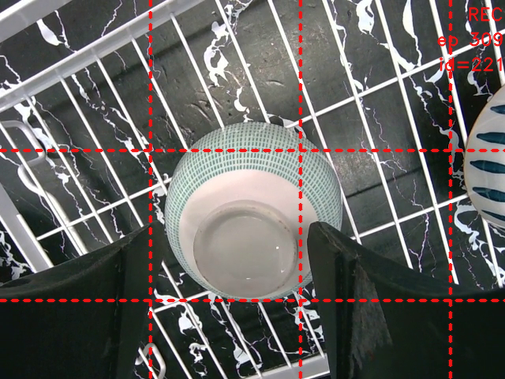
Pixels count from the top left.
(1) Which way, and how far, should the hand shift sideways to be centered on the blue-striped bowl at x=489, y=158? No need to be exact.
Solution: Right: 0.13 m
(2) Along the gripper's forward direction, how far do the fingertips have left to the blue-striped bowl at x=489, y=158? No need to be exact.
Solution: About 0.03 m
